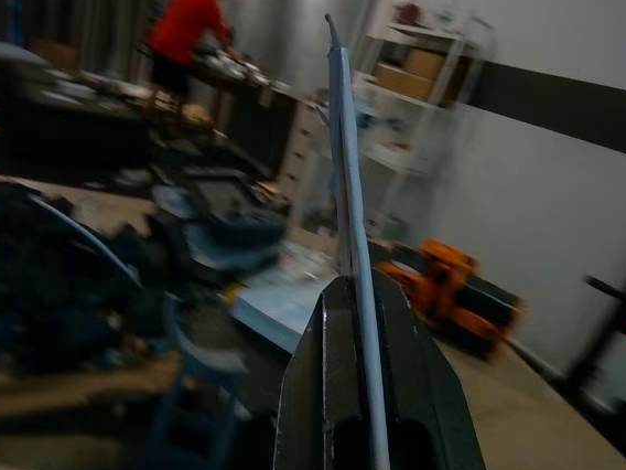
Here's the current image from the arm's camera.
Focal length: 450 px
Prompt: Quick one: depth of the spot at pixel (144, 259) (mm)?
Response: Somewhere near 348 mm.

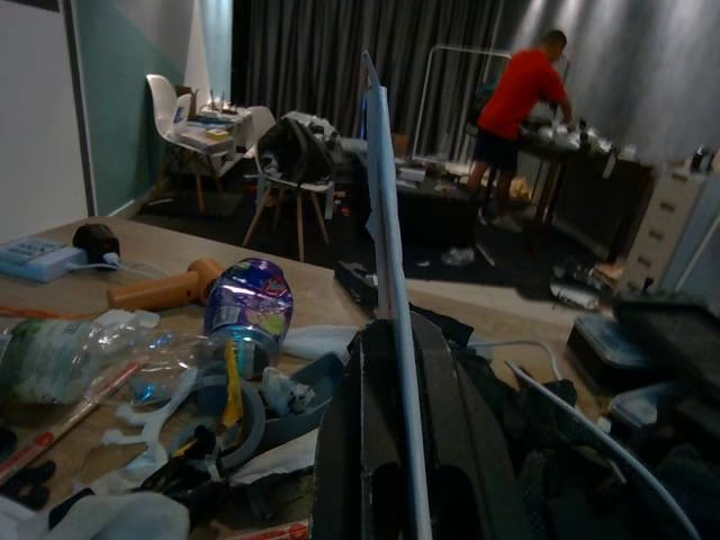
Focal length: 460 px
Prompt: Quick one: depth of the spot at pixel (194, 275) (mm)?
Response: Somewhere near 505 mm.

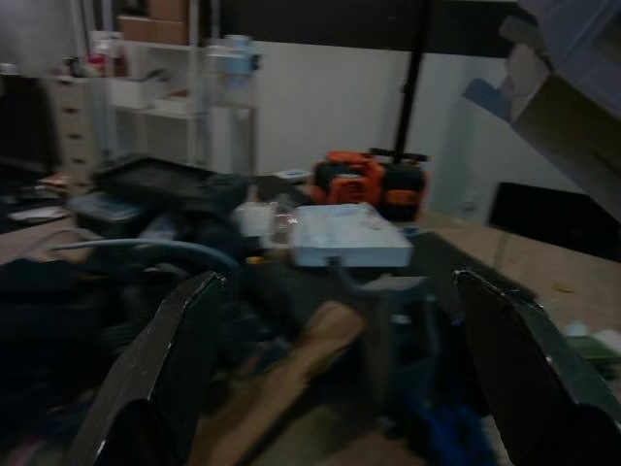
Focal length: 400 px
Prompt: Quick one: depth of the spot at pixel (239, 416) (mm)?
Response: Somewhere near 242 mm.

